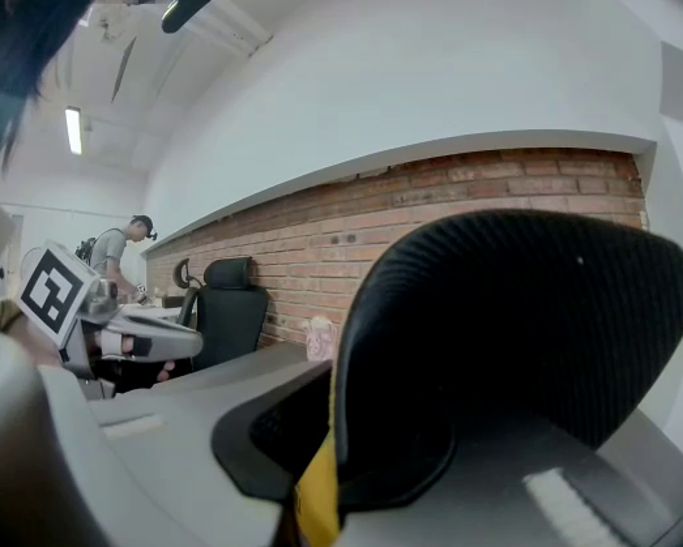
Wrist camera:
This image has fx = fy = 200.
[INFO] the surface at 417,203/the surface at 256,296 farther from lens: The surface at 256,296
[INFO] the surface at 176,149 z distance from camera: 167.6 centimeters
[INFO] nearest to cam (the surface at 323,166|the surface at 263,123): The surface at 323,166
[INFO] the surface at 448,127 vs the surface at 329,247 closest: The surface at 448,127
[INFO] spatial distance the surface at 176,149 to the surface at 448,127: 278.3 centimeters
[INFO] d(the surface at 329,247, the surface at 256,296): 43.7 centimeters
